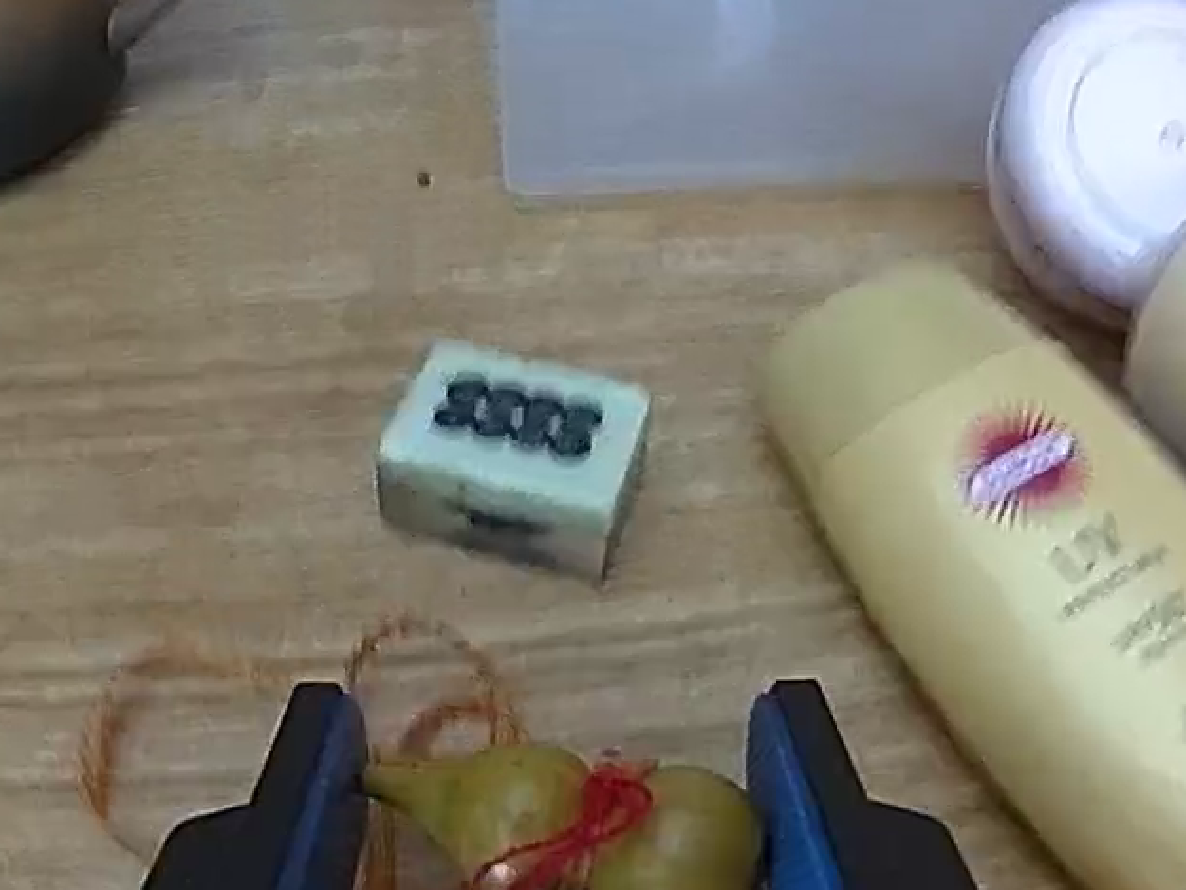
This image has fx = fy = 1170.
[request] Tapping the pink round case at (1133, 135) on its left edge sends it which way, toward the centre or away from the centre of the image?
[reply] away from the centre
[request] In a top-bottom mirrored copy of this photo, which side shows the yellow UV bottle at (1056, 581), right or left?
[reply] right
